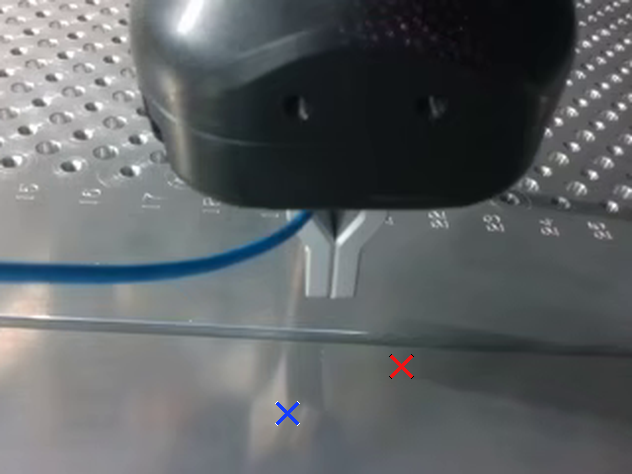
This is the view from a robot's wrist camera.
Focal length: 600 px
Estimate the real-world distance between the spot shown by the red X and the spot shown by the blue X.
Around 3.6 cm.
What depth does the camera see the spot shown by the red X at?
Around 16.4 cm.
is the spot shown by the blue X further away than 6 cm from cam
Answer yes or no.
Yes.
